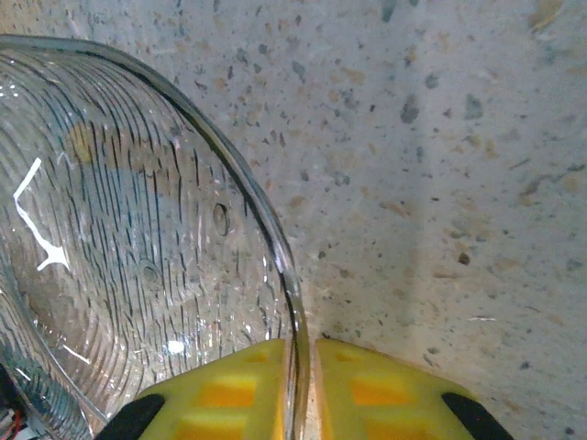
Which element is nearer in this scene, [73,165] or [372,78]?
[372,78]

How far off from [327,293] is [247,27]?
0.060 metres

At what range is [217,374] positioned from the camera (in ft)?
0.233

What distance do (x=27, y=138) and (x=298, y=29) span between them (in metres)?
0.127

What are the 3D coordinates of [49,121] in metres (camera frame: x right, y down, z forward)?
(-0.087, -0.036, 0.126)

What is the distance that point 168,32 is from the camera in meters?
0.087

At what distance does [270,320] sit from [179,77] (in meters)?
0.067

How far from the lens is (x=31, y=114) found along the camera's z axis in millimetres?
132

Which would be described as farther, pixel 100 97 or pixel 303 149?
pixel 100 97

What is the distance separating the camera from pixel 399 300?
74 mm

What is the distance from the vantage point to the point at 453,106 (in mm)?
56

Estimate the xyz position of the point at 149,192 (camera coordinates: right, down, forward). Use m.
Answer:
(-0.045, -0.010, 0.110)

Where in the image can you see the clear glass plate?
(119,257)

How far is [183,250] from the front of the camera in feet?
0.362

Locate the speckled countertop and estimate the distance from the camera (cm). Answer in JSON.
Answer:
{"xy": [440, 184], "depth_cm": 6.1}

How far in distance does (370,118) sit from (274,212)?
3.2 centimetres

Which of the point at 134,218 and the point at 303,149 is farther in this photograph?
the point at 134,218

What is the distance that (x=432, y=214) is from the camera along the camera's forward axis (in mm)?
64

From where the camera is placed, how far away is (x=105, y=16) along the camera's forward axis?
98mm
